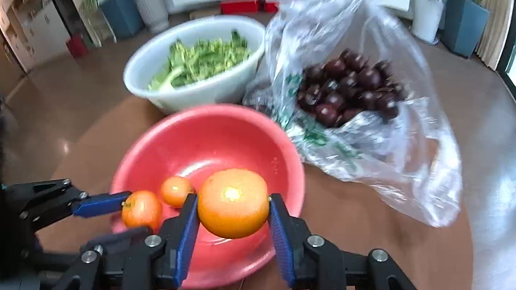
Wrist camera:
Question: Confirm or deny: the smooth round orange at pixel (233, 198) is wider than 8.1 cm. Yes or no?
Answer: no

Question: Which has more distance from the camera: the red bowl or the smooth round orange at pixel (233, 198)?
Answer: the red bowl

